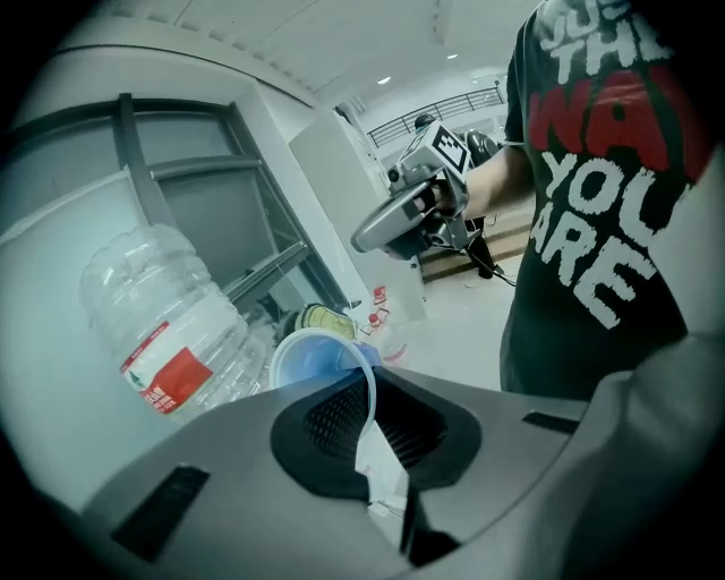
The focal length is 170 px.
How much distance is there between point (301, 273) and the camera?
5.006 feet

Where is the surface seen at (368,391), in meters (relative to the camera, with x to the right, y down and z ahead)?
(0.003, 0.065, 0.098)

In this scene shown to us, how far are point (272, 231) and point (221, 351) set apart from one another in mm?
1338

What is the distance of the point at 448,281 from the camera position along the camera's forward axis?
178.3 cm

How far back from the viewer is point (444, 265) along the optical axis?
1895 millimetres

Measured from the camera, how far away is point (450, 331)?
127.5 centimetres

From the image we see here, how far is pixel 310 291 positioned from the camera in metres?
1.595

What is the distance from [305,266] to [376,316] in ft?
2.706

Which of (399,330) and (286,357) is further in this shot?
(399,330)

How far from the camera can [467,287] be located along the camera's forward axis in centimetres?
155.6

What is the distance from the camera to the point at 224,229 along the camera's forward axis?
0.870 metres

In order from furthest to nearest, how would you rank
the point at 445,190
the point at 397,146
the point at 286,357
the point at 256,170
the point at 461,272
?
1. the point at 397,146
2. the point at 461,272
3. the point at 256,170
4. the point at 445,190
5. the point at 286,357

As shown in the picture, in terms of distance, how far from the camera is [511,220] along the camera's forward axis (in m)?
1.689

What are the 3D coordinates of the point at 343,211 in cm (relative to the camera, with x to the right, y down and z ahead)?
(-14.4, -56.6, 119.3)

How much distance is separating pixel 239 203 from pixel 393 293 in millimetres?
1395

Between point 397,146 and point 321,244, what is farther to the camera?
point 397,146

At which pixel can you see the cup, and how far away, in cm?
(320, 358), 12.3 cm

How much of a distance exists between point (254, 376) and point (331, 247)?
121.6 centimetres

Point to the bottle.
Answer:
[158,330]
